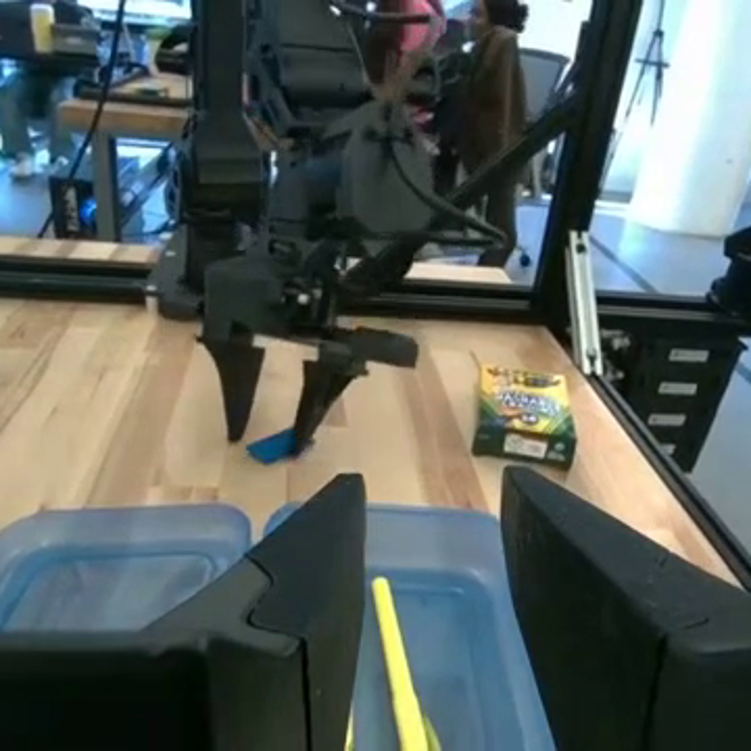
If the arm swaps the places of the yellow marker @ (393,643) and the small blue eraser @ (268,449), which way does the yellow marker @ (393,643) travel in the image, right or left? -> left
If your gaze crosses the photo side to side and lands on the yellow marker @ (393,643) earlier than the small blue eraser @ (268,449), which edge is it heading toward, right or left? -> left
